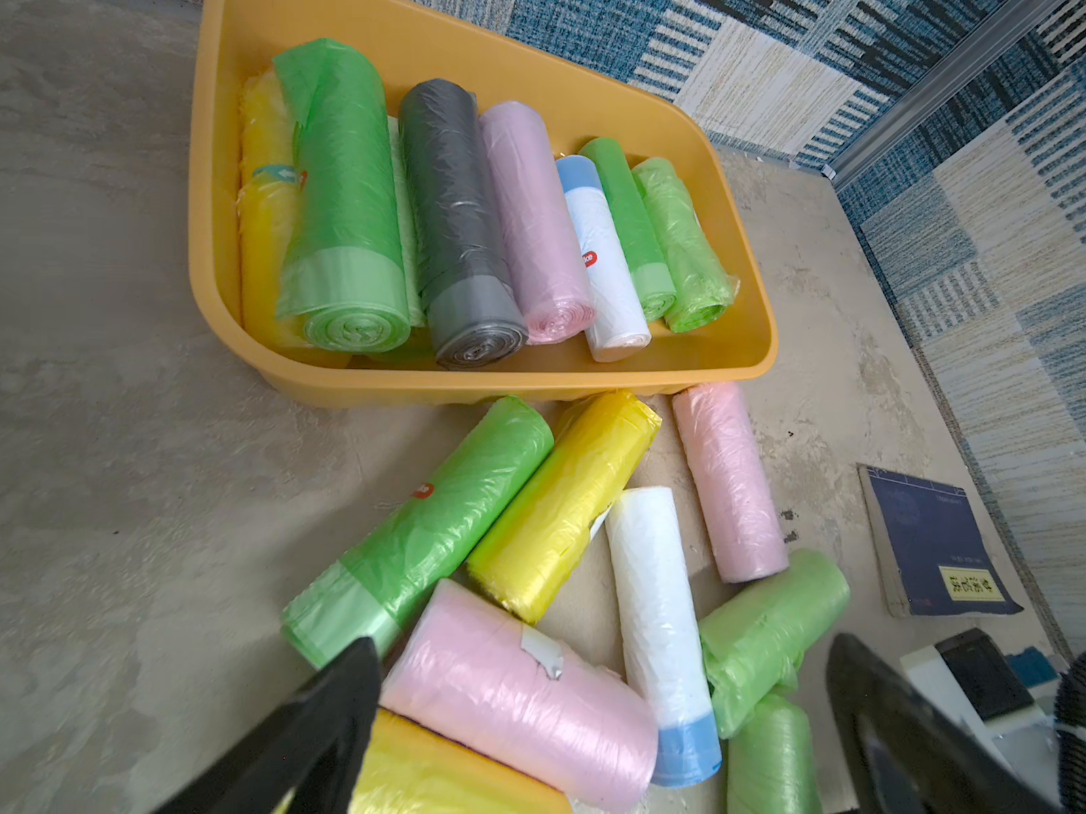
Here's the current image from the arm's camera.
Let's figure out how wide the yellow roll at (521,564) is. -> Approximately 4.1 centimeters
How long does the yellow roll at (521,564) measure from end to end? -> Approximately 13.4 centimeters
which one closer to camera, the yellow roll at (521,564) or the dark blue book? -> The yellow roll
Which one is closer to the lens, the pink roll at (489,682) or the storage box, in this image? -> The pink roll
